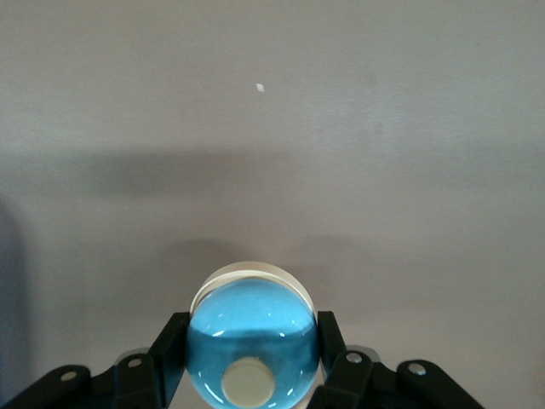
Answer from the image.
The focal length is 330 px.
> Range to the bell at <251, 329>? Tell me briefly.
About 12.2 cm.
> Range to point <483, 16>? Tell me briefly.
About 20.5 cm.
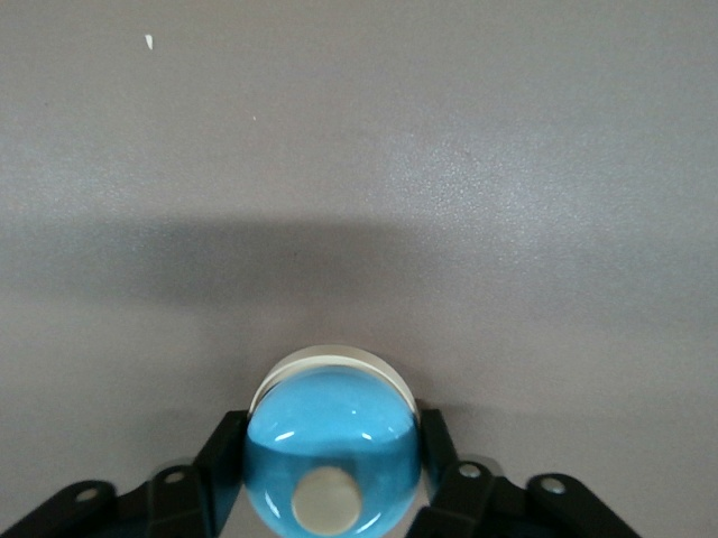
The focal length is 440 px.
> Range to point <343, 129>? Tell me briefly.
About 15.1 cm.
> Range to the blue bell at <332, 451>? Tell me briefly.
About 12.0 cm.
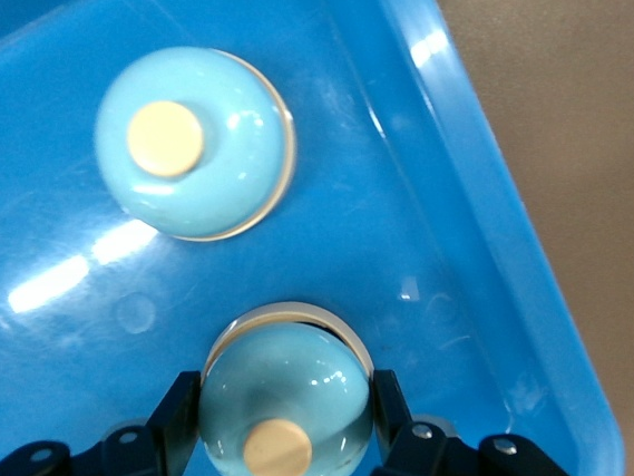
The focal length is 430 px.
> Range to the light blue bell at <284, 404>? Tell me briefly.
About 12.2 cm.
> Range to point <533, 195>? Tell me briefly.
About 15.5 cm.
